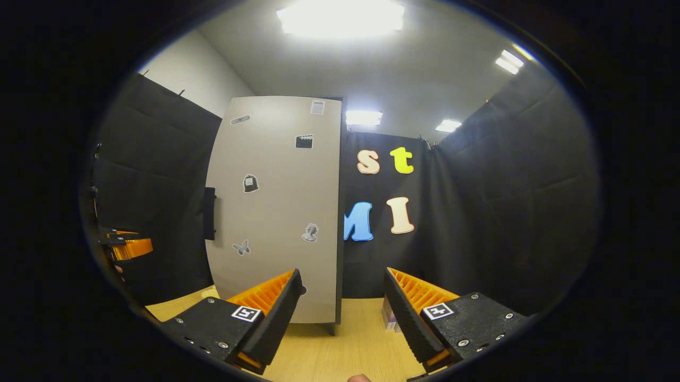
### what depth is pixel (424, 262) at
The camera is 37.1 inches from pixel (424, 262).

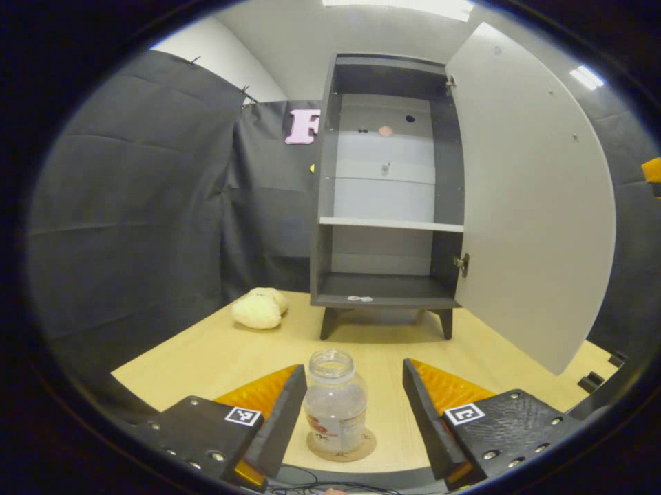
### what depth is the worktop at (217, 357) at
The camera is 15.4 inches from the worktop at (217, 357).

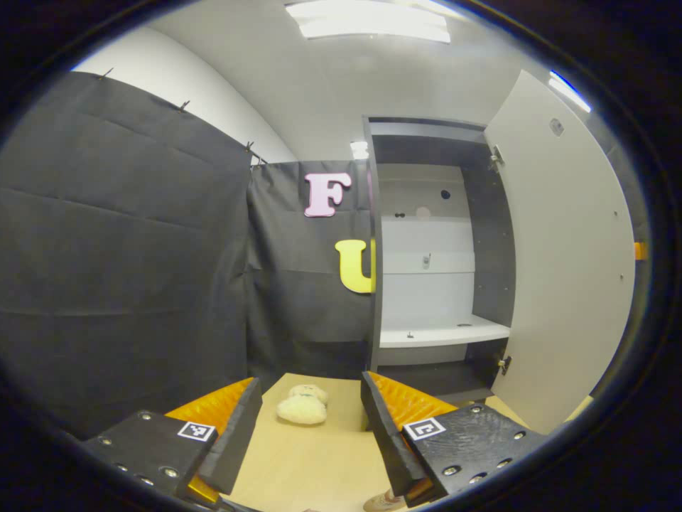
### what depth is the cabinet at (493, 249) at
The camera is 21.8 inches from the cabinet at (493, 249).

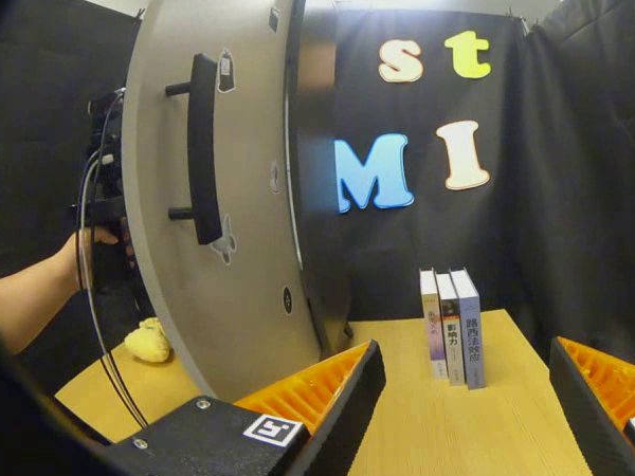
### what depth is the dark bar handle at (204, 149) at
The camera is 8.5 inches from the dark bar handle at (204, 149).

